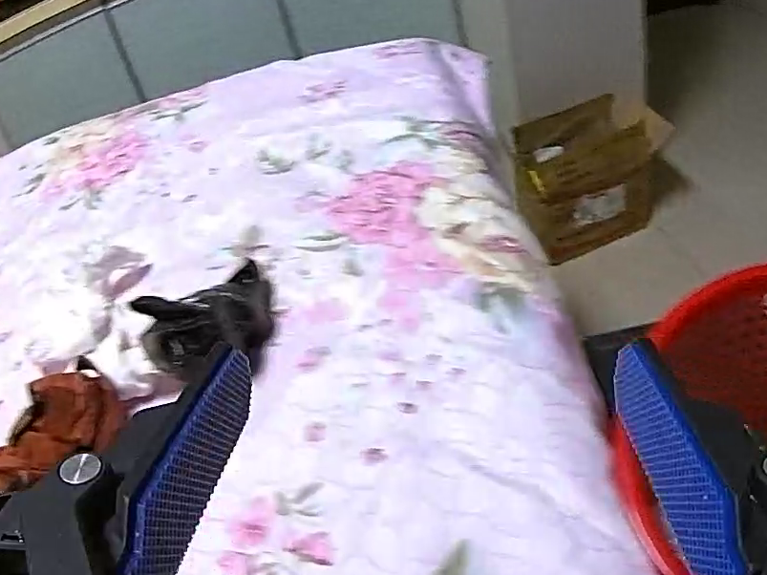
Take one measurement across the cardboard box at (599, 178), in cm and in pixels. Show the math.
Physical span ≈ 29.8 cm
Endpoints: (574, 106), (620, 236)
Apparent span = √((620 − 574)² + (236 − 106)²) = 138 px
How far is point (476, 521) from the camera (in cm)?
19.7
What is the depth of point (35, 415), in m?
0.212
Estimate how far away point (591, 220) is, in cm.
119.2
